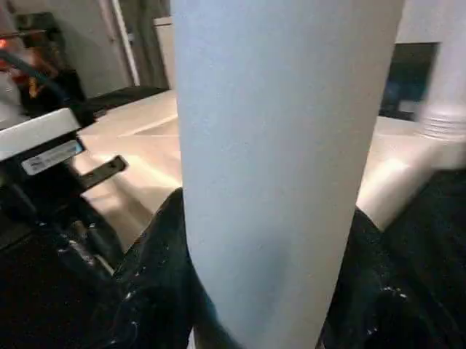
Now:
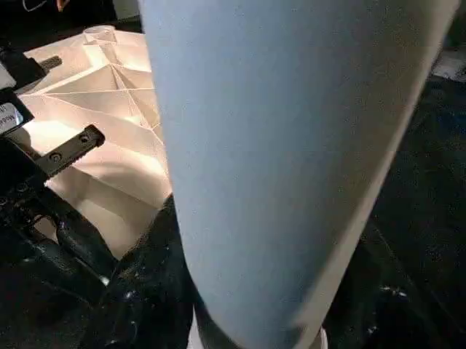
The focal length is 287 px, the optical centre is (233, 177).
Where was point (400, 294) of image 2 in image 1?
on the gripper
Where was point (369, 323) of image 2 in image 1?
on the gripper
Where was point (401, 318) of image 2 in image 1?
on the gripper
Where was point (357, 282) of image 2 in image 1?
on the gripper
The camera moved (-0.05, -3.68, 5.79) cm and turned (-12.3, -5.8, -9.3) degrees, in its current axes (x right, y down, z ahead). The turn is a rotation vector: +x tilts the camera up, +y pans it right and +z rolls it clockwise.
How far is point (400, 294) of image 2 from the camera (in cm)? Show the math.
In image 1: it moves with the camera, so can't triangulate
Estimated depth ≈ 5.9 cm
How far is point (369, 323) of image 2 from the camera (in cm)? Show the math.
In image 1: it moves with the camera, so can't triangulate
Estimated depth ≈ 6.1 cm
